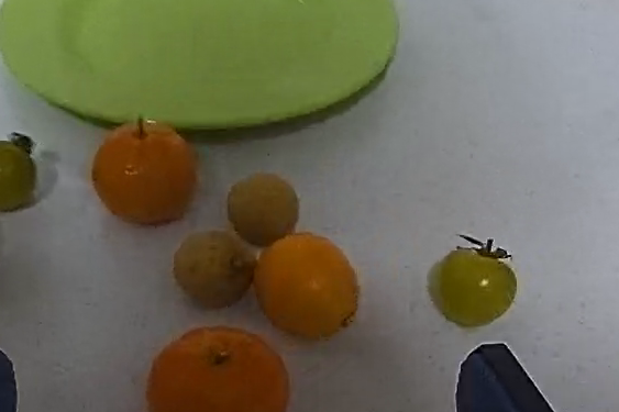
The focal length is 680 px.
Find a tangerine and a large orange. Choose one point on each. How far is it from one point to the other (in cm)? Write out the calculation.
Tangerine: pixel (145, 174), depth ≈ 25.1 cm
Large orange: pixel (219, 391), depth ≈ 18.1 cm
Offset in the image plane ≈ 6.6 cm
Depth offset = 25.1 − 18.1 = 7.0 cm
Total distance = √(offset in the image plane² + depth offset²) = √(6.6² + 7.0²) = 9.6 cm
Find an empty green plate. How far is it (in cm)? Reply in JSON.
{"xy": [195, 29], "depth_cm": 37.6}
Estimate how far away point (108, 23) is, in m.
0.377
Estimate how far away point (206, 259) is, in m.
0.230
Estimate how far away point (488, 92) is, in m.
0.352
